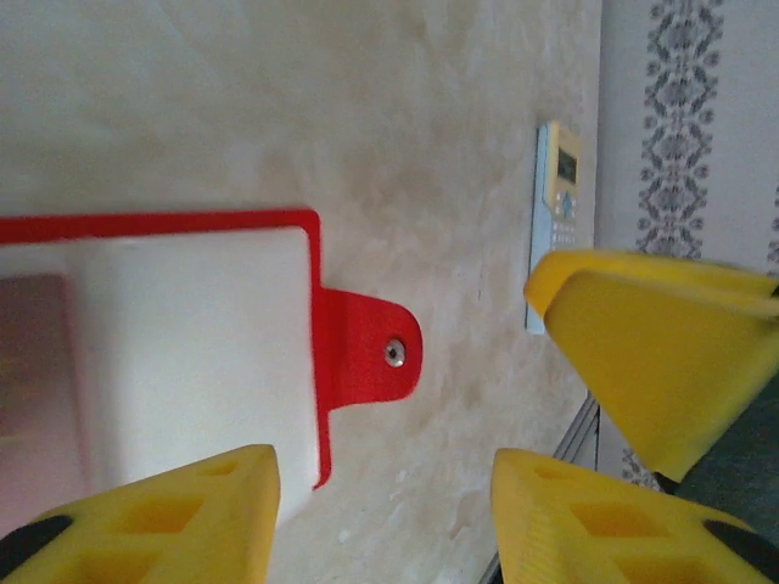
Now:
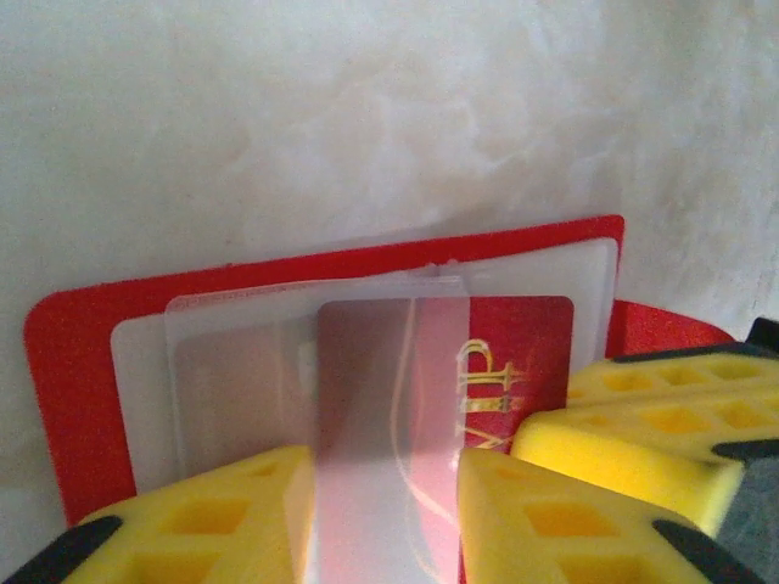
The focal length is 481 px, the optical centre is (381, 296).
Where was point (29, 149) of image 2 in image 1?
out of view
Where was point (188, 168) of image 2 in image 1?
out of view
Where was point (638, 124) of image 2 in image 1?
[310, 117]
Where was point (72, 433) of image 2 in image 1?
out of view
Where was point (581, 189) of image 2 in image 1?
[244, 172]
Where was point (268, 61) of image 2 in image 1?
out of view
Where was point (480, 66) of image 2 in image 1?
[71, 32]
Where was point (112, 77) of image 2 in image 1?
out of view
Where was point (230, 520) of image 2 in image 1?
on the gripper
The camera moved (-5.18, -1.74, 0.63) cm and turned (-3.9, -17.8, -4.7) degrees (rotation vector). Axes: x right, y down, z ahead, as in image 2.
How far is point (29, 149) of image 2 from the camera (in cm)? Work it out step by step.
In image 1: out of view, so can't triangulate
Depth by eye ≈ 6.5 cm
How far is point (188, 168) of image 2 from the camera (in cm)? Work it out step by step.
In image 1: out of view, so can't triangulate
Depth by eye ≈ 7.7 cm
